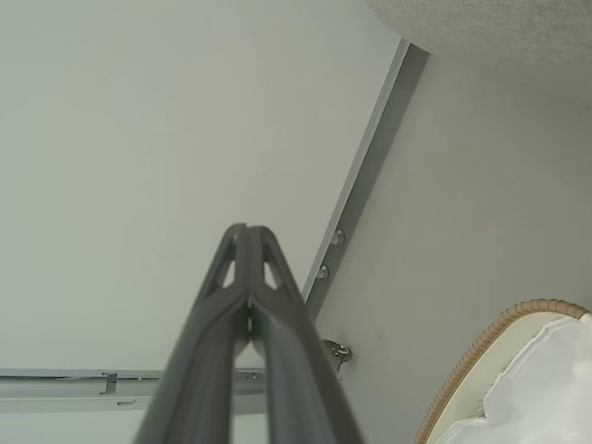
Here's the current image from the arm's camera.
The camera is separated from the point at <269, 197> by seventy-seven centimetres.
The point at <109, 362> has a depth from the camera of eighty-six centimetres.
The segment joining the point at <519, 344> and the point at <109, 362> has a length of eighty centimetres.
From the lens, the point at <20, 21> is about fifty centimetres away.
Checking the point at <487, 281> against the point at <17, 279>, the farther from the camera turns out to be the point at <17, 279>.
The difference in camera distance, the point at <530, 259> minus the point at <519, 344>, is twelve centimetres.
